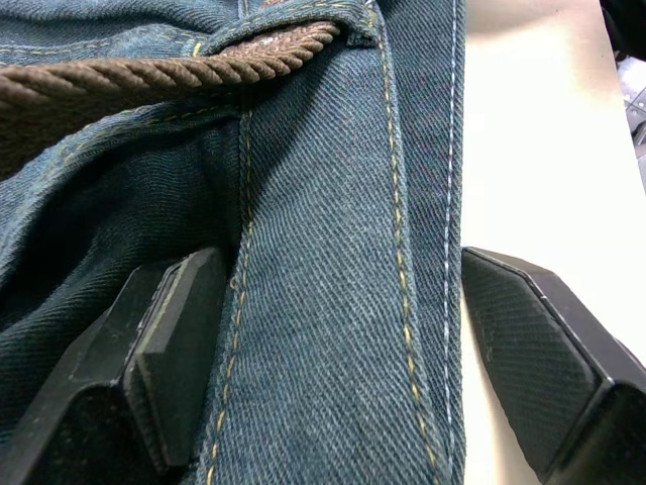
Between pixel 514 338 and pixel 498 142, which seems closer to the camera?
pixel 514 338

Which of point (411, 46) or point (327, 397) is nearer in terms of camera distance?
point (327, 397)

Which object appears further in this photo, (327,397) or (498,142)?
(498,142)

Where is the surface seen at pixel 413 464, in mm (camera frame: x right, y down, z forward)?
(14, 33, 59)

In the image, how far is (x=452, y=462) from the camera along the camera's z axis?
7.6 centimetres

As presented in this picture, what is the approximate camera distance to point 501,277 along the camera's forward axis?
0.09m

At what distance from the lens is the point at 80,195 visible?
0.294 feet

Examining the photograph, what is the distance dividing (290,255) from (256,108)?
0.04 m

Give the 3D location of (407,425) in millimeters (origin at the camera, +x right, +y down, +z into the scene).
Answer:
(14, 29, 62)

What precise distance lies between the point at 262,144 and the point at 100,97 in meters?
0.04

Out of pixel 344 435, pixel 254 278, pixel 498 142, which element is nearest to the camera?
pixel 344 435

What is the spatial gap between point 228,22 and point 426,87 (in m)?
0.06

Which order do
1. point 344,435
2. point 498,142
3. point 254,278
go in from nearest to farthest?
point 344,435 → point 254,278 → point 498,142

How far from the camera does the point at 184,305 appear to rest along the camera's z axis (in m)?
0.07

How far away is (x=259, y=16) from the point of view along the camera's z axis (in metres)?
0.10

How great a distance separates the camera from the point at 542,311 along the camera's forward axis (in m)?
0.07

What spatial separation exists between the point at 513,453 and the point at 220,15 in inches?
4.96

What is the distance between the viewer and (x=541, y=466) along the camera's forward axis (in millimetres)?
70

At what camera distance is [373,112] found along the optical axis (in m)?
0.09

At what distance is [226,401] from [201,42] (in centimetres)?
10.0

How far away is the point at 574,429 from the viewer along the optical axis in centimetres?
6.2

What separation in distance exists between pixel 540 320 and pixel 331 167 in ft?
0.17

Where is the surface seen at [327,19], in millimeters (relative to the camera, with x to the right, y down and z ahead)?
(2, -56, 101)
